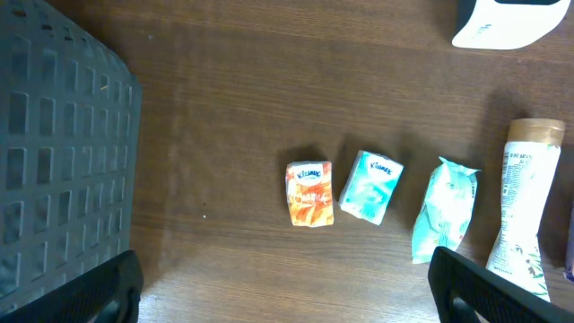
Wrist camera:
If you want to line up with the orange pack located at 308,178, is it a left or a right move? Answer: right
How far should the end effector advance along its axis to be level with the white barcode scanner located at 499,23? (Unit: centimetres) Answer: 26.2
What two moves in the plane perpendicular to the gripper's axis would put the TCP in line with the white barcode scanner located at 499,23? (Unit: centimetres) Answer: right 21.9 and up 7.0
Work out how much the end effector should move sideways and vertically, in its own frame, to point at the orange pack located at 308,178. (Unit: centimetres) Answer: right 2.4 and down 9.7
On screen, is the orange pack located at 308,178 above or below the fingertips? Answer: above
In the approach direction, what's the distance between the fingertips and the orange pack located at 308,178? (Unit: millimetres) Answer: 232
